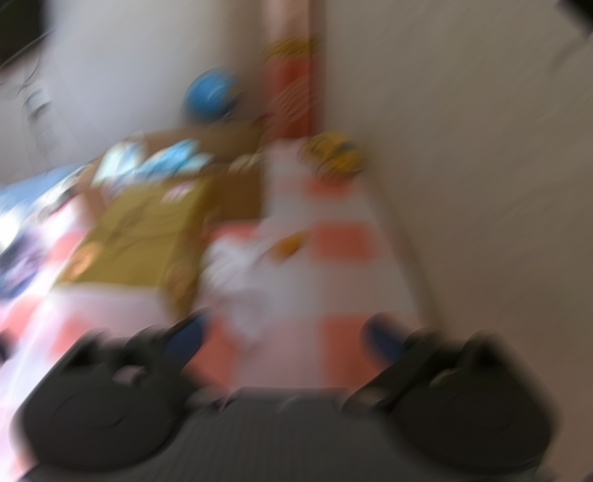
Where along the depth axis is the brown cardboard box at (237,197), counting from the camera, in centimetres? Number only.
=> 25.9
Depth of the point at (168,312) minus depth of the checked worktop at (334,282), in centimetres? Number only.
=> -6.8
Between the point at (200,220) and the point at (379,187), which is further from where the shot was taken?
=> point at (379,187)
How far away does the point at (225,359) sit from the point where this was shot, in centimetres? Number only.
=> 17.0
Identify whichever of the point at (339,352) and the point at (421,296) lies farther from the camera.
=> point at (421,296)
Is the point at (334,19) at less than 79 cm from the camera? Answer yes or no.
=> yes
